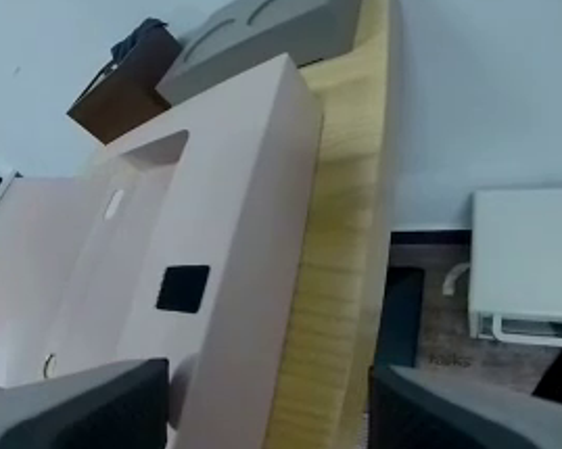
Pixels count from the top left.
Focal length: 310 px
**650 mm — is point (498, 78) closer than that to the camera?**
yes

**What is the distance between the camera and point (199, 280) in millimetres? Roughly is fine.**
roughly 107 mm

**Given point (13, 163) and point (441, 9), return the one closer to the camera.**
point (441, 9)

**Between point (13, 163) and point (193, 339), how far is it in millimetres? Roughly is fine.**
roughly 1775 mm

